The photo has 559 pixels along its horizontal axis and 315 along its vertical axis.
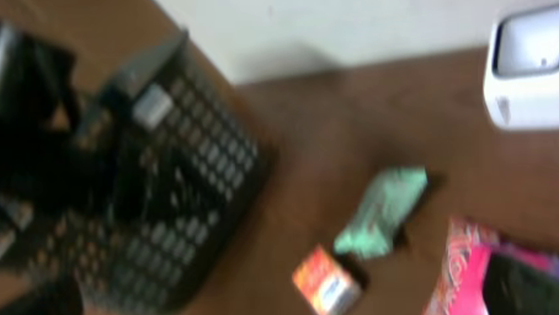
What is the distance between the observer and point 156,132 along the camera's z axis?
35.5 cm

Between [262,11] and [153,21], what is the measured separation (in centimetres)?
35.5

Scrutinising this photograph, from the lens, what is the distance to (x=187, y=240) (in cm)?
60.8

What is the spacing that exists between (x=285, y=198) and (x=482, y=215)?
11.96 inches

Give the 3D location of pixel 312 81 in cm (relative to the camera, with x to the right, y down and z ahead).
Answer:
(6.9, -16.1, 84.8)

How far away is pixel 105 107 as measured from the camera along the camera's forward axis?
0.377 metres

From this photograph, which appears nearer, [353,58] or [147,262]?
[147,262]

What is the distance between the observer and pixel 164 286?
0.592 metres

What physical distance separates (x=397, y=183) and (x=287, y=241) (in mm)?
192

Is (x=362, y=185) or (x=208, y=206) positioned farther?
(x=362, y=185)

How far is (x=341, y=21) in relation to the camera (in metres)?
0.711

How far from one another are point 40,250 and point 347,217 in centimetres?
38.3

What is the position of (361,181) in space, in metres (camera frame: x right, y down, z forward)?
(0.114, 0.033, 0.563)

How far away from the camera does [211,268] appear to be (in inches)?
25.40

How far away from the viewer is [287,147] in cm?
74.2

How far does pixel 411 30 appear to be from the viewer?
2.114 feet

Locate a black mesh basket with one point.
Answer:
(170, 217)

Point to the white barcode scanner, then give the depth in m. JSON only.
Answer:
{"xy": [537, 67], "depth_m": 0.417}

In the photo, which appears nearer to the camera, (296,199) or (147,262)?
(147,262)
